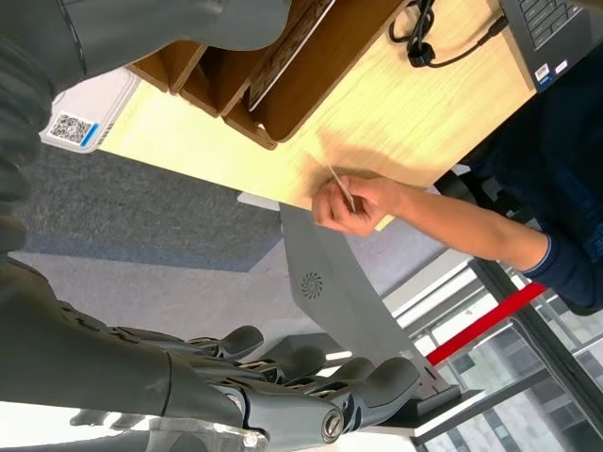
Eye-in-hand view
(1) Compute the depth of the QR label @ [73, 129] in camera coordinates. (Unit: centimeters)
Solution: Approximately 25.4cm
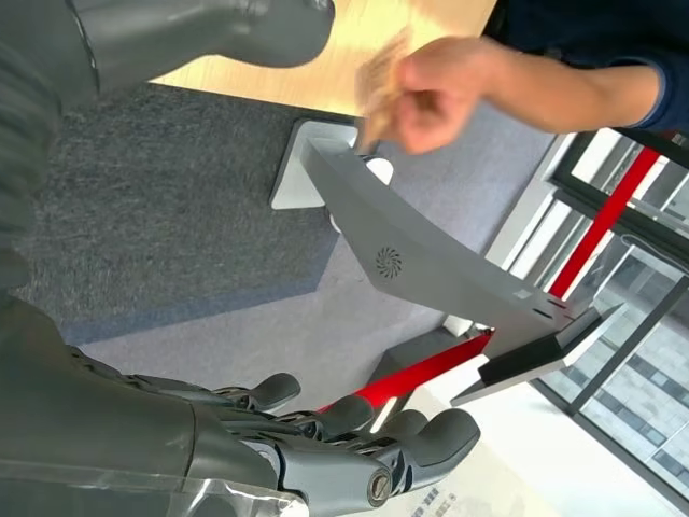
(2) Compute the depth of the spot at pixel [550, 210] in camera coordinates. (Unit: centimeters)
Solution: Approximately 323.2cm
